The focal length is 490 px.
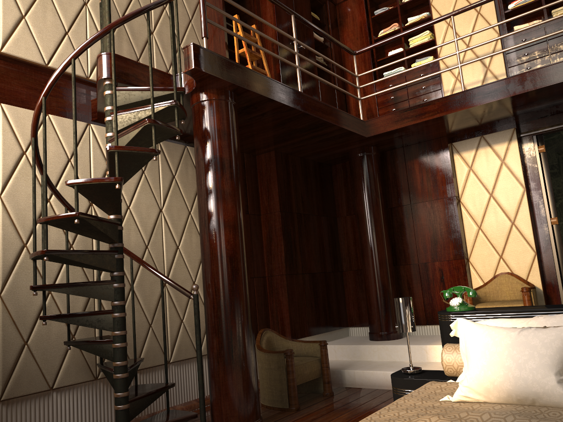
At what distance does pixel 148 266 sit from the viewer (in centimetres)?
324

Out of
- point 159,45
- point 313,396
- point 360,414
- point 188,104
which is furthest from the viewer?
point 159,45

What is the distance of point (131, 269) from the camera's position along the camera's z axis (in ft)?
10.7

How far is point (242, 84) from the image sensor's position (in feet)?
10.7

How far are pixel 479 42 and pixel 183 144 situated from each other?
3041mm

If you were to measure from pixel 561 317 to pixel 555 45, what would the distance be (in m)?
3.33

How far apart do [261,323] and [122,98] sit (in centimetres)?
249

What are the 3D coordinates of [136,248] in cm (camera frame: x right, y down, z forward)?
(-108, 28, 361)

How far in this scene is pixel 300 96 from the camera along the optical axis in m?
3.81

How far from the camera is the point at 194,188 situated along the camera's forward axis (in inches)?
165

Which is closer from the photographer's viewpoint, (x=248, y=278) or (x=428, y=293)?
(x=248, y=278)

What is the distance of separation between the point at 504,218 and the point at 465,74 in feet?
4.86

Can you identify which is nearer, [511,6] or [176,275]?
[176,275]

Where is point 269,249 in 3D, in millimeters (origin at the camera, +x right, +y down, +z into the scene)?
(-115, 371, 4738)

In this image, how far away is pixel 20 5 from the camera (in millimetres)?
3215

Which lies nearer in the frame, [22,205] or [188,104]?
[22,205]

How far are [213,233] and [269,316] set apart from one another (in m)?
1.84

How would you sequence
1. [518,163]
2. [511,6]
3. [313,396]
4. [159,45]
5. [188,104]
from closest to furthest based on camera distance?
1. [188,104]
2. [313,396]
3. [159,45]
4. [518,163]
5. [511,6]

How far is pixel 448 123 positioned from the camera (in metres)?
4.44

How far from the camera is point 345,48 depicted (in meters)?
4.67

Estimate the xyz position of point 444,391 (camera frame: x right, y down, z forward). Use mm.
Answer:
(688, 763, 2059)

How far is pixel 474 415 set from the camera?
1627mm

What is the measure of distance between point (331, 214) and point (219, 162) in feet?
8.23
